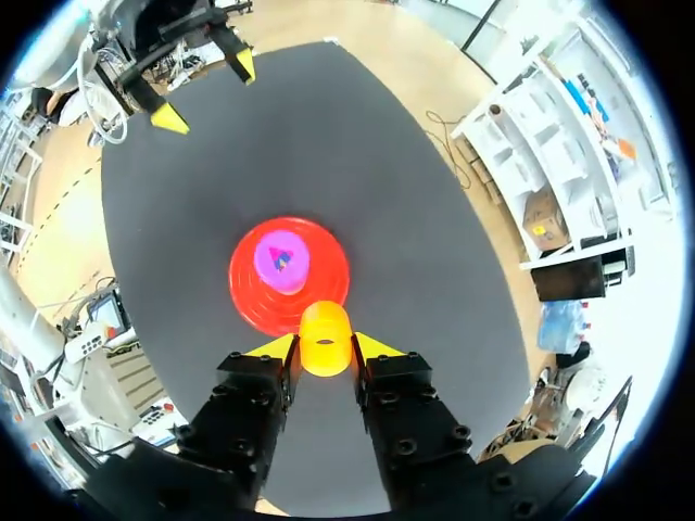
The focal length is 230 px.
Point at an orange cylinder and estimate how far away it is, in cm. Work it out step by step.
Pixel: (324, 338)
Endpoints: (300, 339), (351, 339)
Span in pixels = 351 - 300 = 51 px
Physical span ~ 2.3 cm
Distance = focal length * physical span / span in pixels = 230 * 2.3 / 51 = 10.4 cm
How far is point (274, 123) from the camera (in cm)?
36.1
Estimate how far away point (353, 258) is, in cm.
34.7
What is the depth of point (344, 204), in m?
0.358
